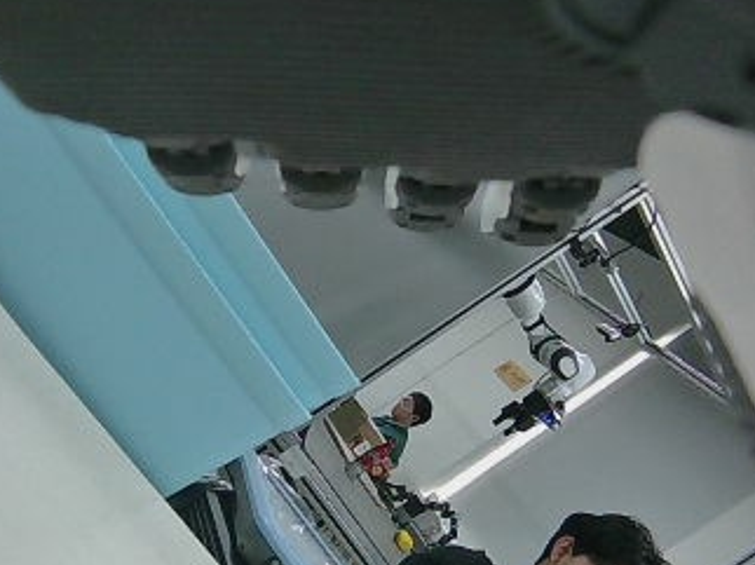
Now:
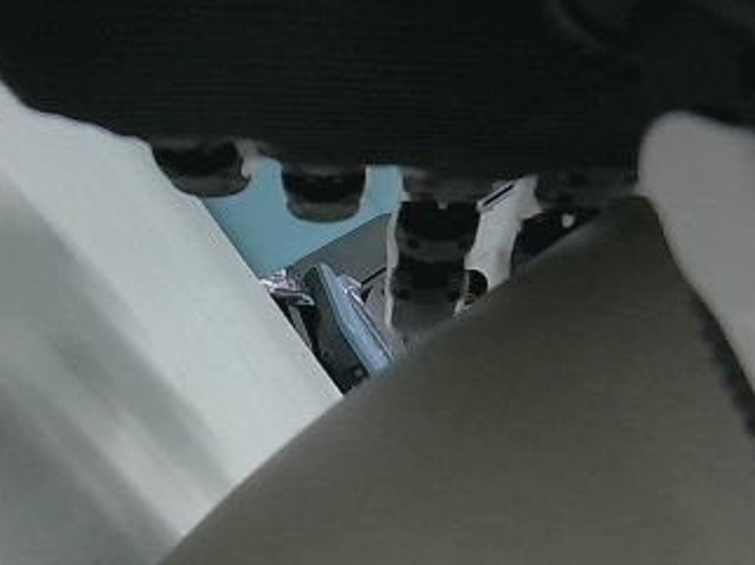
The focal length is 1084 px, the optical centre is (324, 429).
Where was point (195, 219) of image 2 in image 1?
[94, 456]
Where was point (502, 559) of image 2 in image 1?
out of view
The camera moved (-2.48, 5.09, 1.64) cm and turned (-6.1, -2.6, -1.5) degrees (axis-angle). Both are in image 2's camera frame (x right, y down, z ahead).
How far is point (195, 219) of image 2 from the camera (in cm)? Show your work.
In image 1: (94, 456)
Lens distortion: small
Without the rotation = (94, 456) rotated by (6.1, 2.6, 1.5) degrees = (145, 335)
Disparity in y = 335 - 219 = 116 px
Pixels from centre = 335 - 429 = -94 px
Depth = (focal length · move down - pixels from centre · move ahead) / disparity = (1084 · 5.09 - (-94) · 1.64) / 116 = (5517.56 - (-154.16)) / 116 = 5671.72 / 116 = 48.9 cm
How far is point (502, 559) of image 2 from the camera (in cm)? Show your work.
In image 1: out of view, so can't triangulate
Estimated depth ≈ 12.6 cm
